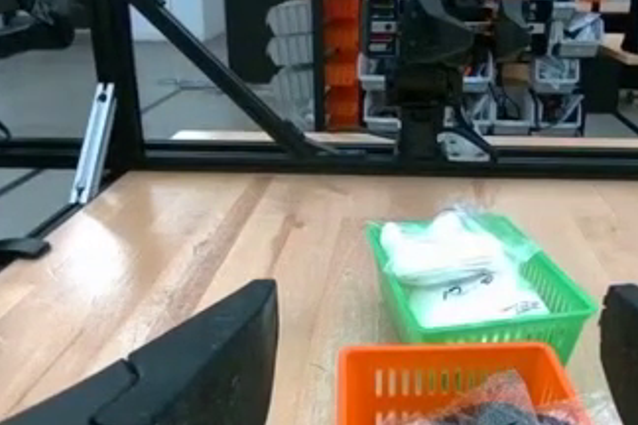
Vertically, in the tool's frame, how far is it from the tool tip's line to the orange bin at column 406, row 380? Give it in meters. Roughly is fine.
0.16 m down
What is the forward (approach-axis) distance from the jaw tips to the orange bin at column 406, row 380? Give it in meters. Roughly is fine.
0.19 m
